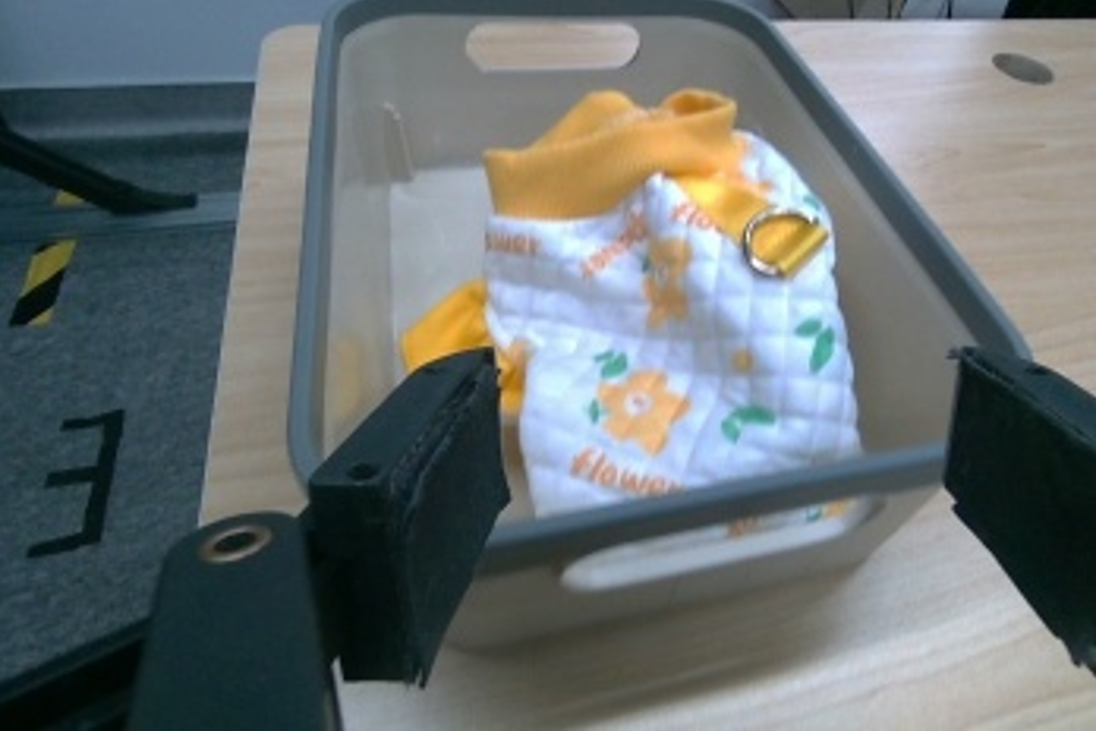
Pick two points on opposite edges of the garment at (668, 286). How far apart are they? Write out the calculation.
Actual size ≈ 14.6 cm
Edge pixels: (406, 335), (833, 256)
Apparent size = √((833 − 406)² + (335 − 256)²) = 434 px
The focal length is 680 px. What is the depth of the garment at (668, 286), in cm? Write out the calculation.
Distance from the camera = focal length × actual size / apparent size = 680 × 14.6 / 434 = 22.9 cm
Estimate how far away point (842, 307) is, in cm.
26.6
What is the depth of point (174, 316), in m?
1.013
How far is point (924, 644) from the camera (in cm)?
22.3
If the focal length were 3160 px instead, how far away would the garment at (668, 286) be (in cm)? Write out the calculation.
Distance from the camera = focal length × actual size / apparent size = 3160 × 14.6 / 434 = 106.3 cm
